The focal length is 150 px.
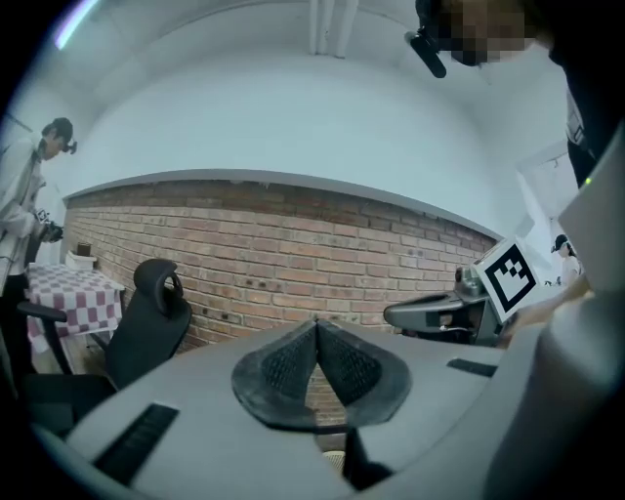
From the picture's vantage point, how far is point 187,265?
59.3 cm

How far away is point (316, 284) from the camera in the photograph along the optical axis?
643 mm

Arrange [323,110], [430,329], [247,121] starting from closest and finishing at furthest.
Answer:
[430,329] < [247,121] < [323,110]

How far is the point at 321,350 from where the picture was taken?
0.308 feet

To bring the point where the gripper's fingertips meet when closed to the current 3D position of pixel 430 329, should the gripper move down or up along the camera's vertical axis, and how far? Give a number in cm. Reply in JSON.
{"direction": "down", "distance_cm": 4.3}

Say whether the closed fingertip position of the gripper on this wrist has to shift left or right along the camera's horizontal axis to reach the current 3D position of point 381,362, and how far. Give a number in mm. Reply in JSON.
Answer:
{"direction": "right", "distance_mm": 19}

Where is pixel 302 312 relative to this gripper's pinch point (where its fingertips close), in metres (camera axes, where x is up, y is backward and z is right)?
(-0.231, -0.513, -0.061)

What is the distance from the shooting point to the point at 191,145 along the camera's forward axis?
20.31 inches

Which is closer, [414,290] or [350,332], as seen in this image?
[350,332]

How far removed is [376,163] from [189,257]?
0.99m

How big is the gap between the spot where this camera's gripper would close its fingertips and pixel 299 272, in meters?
0.54

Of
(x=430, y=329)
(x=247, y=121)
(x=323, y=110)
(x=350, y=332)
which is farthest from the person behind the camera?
(x=323, y=110)

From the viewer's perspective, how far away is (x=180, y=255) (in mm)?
593

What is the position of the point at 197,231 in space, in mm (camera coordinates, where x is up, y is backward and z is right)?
(79, -614, -571)

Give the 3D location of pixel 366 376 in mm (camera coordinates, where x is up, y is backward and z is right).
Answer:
(-58, -52, 24)

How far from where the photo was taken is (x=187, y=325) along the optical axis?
12.83 inches

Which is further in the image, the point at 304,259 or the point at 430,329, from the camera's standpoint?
the point at 304,259

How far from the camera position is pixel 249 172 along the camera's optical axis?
549 mm

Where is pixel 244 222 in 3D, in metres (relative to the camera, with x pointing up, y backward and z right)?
(0.120, -0.641, -0.322)

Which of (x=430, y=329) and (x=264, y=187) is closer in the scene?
(x=430, y=329)

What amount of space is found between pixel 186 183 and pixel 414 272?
1.34 m

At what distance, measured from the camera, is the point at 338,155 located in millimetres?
573

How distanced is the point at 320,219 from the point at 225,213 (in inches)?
18.11

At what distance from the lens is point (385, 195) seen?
0.61 meters

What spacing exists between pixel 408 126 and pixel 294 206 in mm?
854

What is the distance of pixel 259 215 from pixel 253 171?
0.645 feet

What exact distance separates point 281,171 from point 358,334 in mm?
605
